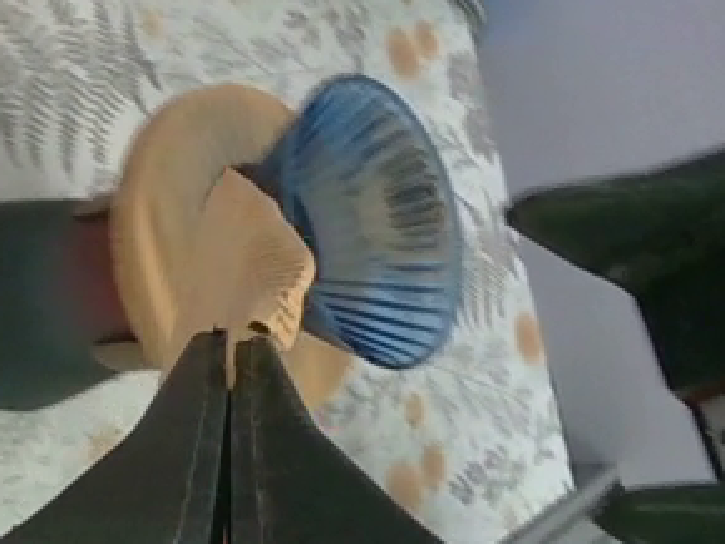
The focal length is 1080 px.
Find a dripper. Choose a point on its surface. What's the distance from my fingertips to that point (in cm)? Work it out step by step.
Where the fingertips would meet: at (232, 353), depth ≈ 14.9 cm
Dripper: at (382, 219), depth ≈ 35.8 cm
Forward = object depth − fingertip depth = 35.8 − 14.9 = 20.9 cm
Right of the fingertips ≈ 4.6 cm
Down from the fingertips ≈ -1.8 cm
Straight-line distance = √(forward² + right² + down²) = √(20.9² + 4.6² + (-1.8)²) = 21.5 cm
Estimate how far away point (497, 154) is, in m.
0.93
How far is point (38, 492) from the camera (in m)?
0.46
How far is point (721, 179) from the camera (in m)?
0.30
